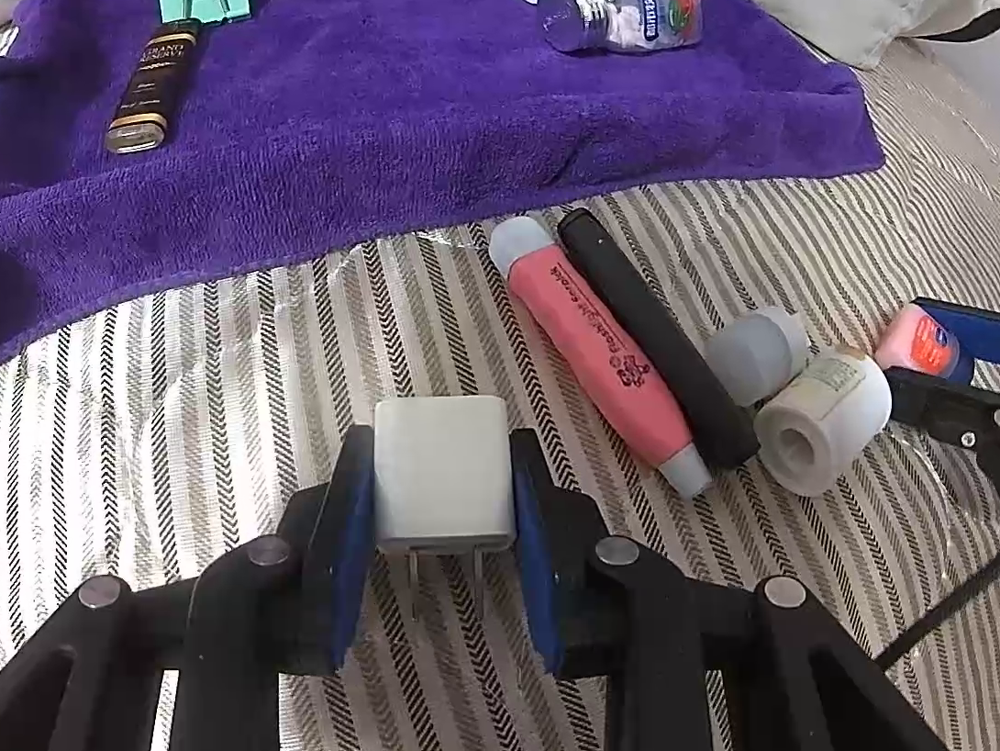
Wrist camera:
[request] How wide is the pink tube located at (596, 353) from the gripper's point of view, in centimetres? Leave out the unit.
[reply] 1.7
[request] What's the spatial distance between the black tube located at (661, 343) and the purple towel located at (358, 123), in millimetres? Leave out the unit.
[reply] 93
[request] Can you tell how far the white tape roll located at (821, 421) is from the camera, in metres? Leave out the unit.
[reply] 0.108
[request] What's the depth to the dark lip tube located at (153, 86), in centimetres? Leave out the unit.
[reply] 17.9
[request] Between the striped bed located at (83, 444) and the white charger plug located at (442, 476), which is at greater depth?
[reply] striped bed
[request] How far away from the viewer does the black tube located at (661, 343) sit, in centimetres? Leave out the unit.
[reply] 13.1
